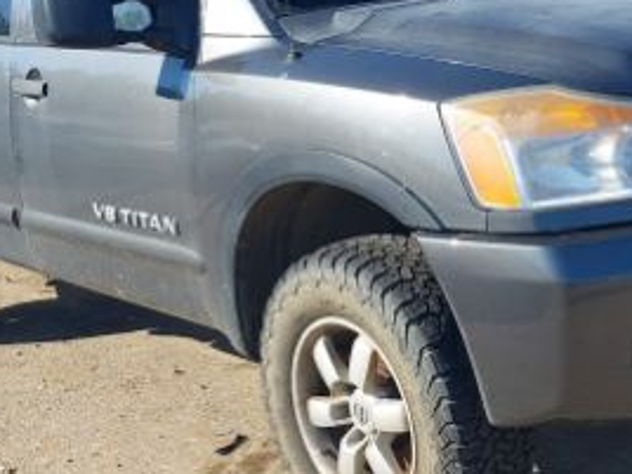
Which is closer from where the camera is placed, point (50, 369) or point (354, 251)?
point (354, 251)

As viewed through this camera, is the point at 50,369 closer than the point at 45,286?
Yes

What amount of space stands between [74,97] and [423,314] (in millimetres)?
1647

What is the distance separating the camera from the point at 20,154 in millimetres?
4549

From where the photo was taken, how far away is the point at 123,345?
18.9ft

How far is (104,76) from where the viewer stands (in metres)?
4.04

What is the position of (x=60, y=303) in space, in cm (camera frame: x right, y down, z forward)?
(-128, 33, 677)

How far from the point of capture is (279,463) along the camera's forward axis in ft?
13.8

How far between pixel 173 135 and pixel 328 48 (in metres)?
0.64

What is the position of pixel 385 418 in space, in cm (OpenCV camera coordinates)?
(17, 44, 323)

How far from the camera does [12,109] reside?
455 cm

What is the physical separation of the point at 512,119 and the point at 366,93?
1.31 ft

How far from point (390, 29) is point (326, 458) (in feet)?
3.74

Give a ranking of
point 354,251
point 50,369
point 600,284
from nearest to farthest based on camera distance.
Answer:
1. point 600,284
2. point 354,251
3. point 50,369

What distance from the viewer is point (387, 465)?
331 cm

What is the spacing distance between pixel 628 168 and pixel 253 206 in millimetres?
1079

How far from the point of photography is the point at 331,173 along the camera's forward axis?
3167mm

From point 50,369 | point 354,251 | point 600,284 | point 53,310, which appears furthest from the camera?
point 53,310

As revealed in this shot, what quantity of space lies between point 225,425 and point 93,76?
4.29 feet

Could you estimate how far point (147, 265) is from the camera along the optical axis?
4.02 m

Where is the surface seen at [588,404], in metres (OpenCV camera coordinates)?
(0.59, 0.36, 2.83)

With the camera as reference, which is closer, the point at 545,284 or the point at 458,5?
the point at 545,284

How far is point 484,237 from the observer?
112 inches
